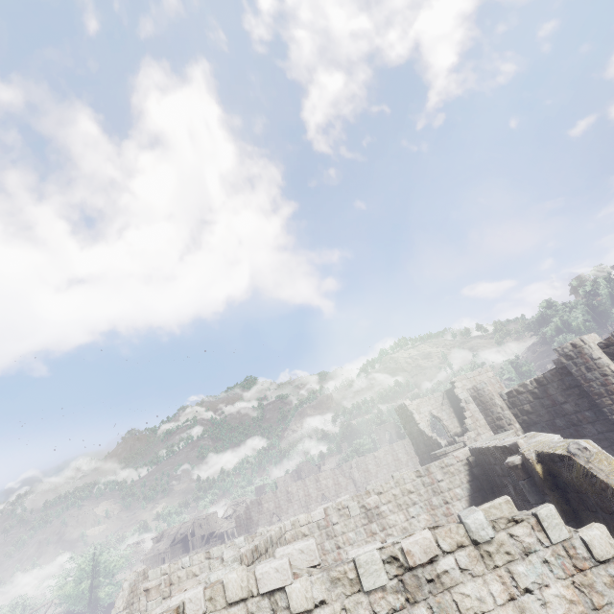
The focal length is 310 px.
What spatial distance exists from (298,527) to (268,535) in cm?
319

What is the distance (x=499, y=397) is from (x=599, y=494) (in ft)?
29.1

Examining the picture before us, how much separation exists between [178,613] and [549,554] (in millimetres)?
6160

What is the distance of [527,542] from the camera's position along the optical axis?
514 centimetres

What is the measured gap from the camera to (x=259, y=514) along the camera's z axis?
48344 millimetres

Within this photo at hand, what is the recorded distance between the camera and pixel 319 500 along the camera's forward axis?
1866 inches

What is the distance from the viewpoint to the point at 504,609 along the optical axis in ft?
15.7

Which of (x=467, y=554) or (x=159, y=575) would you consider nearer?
(x=467, y=554)

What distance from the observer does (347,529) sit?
43.6ft

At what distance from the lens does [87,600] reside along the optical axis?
46281 mm

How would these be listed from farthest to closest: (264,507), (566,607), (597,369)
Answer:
(264,507)
(597,369)
(566,607)

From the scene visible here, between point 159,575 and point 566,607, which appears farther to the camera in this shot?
point 159,575

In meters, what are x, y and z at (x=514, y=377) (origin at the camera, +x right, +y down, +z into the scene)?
(43.19, 14.66, 63.84)

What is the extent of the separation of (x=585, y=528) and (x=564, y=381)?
10773mm

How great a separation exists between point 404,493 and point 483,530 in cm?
959

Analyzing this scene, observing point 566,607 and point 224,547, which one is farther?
point 224,547

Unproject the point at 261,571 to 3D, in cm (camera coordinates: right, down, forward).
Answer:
(-79, 458, 532)

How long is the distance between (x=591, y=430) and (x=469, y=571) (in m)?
12.1

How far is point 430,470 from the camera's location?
45.4 feet

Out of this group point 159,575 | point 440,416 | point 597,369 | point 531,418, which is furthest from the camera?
point 440,416

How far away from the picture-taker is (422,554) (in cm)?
515

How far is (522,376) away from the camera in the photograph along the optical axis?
6378 centimetres

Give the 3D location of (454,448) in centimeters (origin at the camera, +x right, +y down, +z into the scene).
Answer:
(985, 946, 2053)
